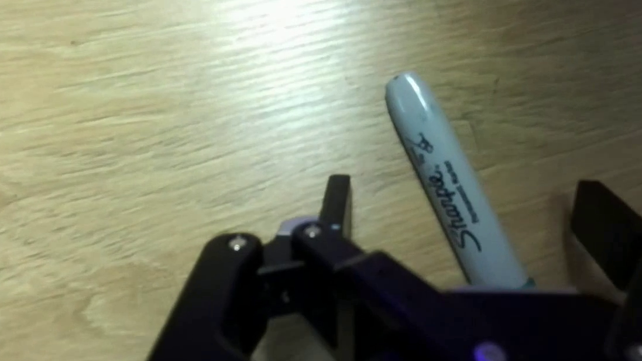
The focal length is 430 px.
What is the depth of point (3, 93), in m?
0.163
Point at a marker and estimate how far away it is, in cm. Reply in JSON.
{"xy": [488, 260], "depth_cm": 15.8}
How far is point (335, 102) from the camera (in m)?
0.174
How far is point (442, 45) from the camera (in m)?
0.180
